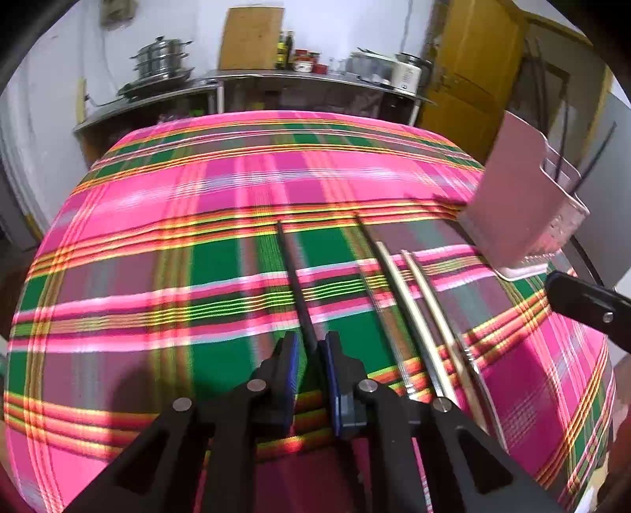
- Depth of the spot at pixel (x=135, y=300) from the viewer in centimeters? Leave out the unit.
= 12.5
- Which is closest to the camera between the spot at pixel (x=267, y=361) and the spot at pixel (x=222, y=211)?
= spot at pixel (x=267, y=361)
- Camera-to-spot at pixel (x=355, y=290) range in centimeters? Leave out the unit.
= 15.5
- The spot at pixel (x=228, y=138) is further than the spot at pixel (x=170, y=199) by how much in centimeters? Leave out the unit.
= 9.3
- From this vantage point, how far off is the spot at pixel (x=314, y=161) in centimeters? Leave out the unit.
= 25.2
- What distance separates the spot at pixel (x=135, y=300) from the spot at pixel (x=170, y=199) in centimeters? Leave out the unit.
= 10.6
